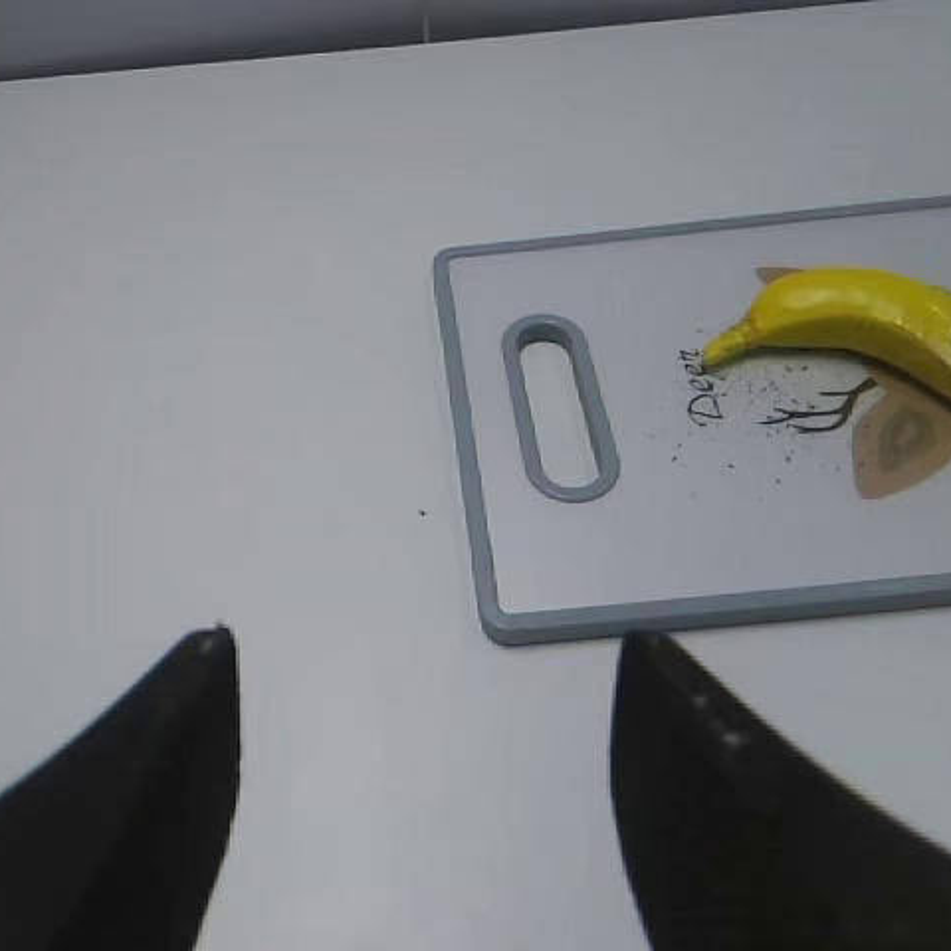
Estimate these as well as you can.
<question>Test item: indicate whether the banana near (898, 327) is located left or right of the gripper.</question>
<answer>right</answer>
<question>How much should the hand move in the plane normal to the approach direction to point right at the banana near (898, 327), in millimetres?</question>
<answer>195 millimetres to the right; 26 millimetres down</answer>
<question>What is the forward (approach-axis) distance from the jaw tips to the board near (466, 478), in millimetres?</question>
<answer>264 millimetres</answer>
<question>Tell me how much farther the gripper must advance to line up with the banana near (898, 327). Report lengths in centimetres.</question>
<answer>28.6 centimetres</answer>
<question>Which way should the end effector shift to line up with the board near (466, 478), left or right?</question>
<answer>right</answer>
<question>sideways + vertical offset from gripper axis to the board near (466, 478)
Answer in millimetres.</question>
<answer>22 millimetres to the right; 83 millimetres down</answer>
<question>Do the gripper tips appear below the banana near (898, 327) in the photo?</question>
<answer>yes</answer>
